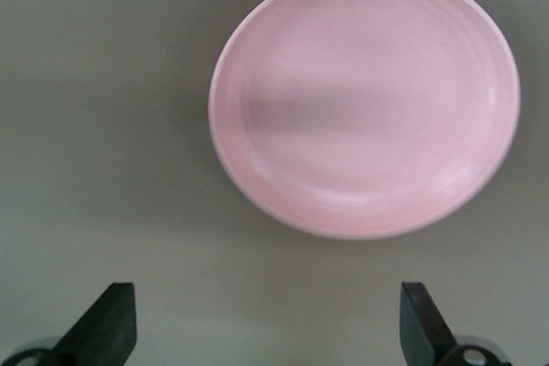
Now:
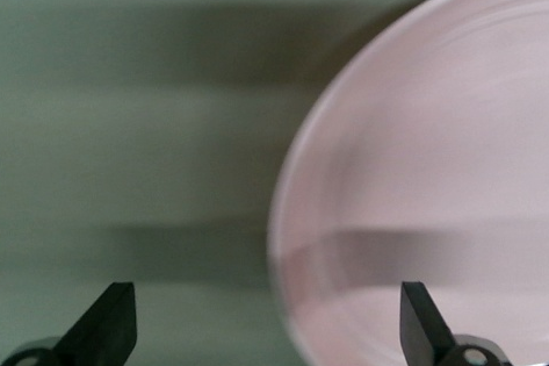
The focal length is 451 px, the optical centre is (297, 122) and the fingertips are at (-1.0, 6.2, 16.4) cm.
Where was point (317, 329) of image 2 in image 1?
[231, 145]
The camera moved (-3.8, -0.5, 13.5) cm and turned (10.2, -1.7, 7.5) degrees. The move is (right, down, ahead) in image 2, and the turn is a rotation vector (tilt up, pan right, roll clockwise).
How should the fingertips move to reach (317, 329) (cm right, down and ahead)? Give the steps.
In image 1: (231, 145)
Lens distortion: small
With the camera's turn undone = (231, 145) rotated by (-10.2, 1.7, -7.5) degrees = (252, 234)
Shift in y = 234 - 329 = -95 px
Pixels from centre = 234 - 122 = 112 px
Depth = (focal length × move down - pixels from centre × move ahead) / shift = (451 × (-0.5) - 112 × 13.5) / (-95) = (-225.5 - 1512) / (-95) = -1737.5 / (-95) = 18.3 cm
Right of the camera = (x - centre x) × depth / focal length = (317 - 297) × 18.3 / 451 = 0.8 cm
Down from the camera = (y - centre y) × depth / focal length = (329 - 122) × 18.3 / 451 = 8.4 cm
From the fingertips = (right, down, depth) - fingertips = (0.8, 8.4, 18.3) - (-1.0, 6.2, 16.4) = (1.8, 2.2, 1.9) cm
Between the fingers? no
